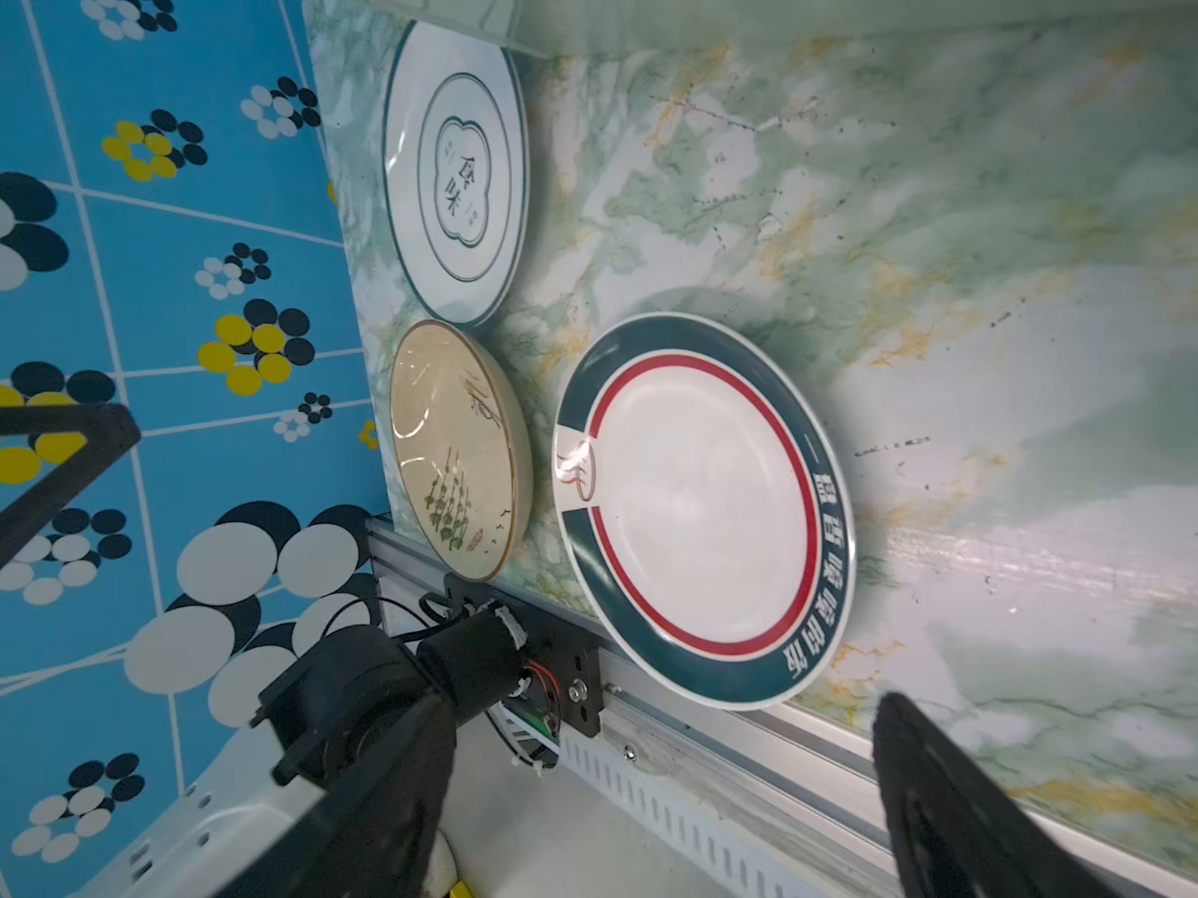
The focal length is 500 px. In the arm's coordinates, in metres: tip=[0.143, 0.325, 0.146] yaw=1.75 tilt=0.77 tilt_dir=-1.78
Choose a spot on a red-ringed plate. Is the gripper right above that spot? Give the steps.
Red-ringed plate: at (701, 506)
Spot straight below the gripper: (883, 526)
Offset right in the picture ≈ -0.084 m
Offset up in the picture ≈ -0.011 m (measured parallel to the ground, though from here the point appears above the landing spot)
Picture right, in the arm's axes = (cos(yaw), sin(yaw)) = (cos(1.75), sin(1.75)) = (-0.178, 0.984)
Picture up, in the arm's axes = (-sin(yaw), cos(yaw)) = (-0.984, -0.178)
Move = offset right × picture right + offset up × picture up = -0.084 × (-0.178, 0.984) + (-0.011) × (-0.984, -0.178) = (0.026, -0.081) m
Goal = tip + move = (0.143, 0.325) + (0.026, -0.081) = (0.169, 0.244) m
Distance to move = √(0.026² + (-0.081)²) = 0.085 m
Lined up (within 0.02 m)? 0.085 ≥ 0.02, so no
